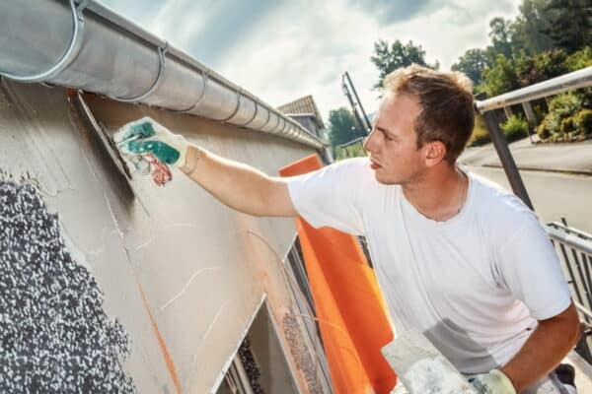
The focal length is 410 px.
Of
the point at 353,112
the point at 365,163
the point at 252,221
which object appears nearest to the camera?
the point at 365,163

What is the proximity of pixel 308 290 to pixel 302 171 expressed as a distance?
4.30ft

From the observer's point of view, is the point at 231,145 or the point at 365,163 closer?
the point at 365,163

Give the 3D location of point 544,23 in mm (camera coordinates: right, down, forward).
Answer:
(42625, -29914, 70812)

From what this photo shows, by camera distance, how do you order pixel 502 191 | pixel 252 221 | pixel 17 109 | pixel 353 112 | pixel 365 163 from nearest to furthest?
pixel 17 109 < pixel 502 191 < pixel 365 163 < pixel 252 221 < pixel 353 112

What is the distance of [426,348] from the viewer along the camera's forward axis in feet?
3.39

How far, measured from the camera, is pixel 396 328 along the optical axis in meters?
2.50

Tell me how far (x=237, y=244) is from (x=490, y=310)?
4.55 ft

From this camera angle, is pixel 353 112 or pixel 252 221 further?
pixel 353 112

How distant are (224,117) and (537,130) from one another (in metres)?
24.8

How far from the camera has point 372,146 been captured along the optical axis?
2121mm

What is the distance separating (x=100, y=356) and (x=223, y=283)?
0.95 meters

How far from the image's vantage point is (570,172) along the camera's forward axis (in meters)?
14.2

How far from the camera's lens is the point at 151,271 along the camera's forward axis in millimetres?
1374

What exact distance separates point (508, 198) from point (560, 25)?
55495mm

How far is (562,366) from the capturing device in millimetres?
2102

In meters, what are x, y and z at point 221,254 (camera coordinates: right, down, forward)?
(-0.37, 0.29, 2.05)

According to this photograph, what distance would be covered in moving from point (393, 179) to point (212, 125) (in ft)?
4.18

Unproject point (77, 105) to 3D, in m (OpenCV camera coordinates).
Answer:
(-0.69, -0.29, 1.29)

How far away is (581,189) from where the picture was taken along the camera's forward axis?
39.4 ft

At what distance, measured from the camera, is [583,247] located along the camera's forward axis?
8.14ft

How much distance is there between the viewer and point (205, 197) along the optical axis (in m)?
2.21
